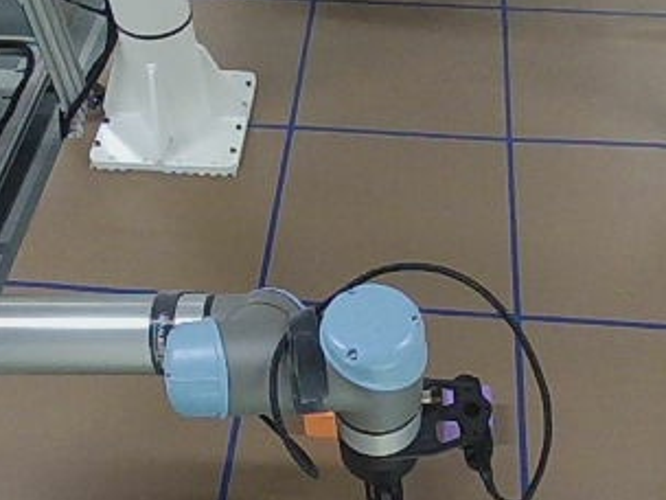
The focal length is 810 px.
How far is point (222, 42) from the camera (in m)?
1.630
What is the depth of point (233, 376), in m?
0.589
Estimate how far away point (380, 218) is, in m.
1.350
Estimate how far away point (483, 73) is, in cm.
157.0
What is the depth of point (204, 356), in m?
0.590
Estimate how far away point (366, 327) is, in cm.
57.2
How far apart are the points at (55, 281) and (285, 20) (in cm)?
75.4
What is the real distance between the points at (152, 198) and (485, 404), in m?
0.867
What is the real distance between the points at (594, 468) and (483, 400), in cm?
45.4
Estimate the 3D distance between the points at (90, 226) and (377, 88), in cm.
59.4
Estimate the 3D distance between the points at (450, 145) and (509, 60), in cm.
28.1
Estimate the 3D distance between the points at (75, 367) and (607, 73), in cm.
123.5
